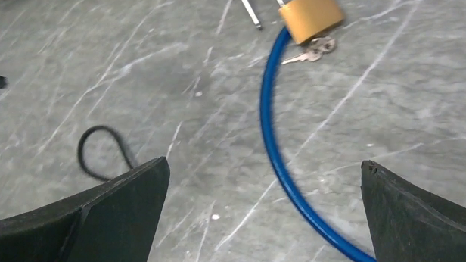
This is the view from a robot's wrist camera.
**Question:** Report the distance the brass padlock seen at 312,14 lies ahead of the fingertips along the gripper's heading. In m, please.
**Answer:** About 0.232m.

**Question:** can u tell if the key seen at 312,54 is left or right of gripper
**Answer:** Right.

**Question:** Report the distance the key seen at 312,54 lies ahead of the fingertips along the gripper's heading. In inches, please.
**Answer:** About 8.2in.

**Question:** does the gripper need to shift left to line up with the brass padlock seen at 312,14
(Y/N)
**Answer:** N.

